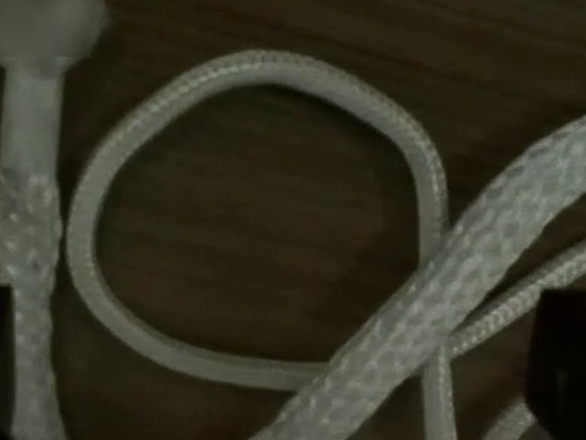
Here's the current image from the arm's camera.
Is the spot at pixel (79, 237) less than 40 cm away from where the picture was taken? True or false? True
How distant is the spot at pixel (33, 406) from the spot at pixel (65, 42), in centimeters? 8.0 cm
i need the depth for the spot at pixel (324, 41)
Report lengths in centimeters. 20.1 cm
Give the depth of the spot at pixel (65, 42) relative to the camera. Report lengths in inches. 7.2 in
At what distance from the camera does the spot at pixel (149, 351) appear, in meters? 0.210 m
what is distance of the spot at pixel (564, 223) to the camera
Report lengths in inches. 8.9 in
